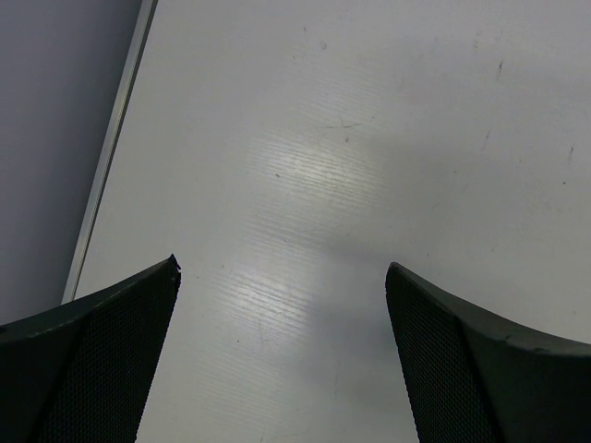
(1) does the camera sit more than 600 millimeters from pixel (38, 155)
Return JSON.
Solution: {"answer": false}
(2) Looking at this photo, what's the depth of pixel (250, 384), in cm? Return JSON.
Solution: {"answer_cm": 31.7}
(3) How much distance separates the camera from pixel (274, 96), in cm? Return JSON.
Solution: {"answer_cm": 31.0}
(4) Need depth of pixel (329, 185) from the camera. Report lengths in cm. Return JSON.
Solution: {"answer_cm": 30.5}
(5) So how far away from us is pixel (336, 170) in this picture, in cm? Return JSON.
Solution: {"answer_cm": 30.4}
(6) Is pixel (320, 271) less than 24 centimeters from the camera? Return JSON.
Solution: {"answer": false}
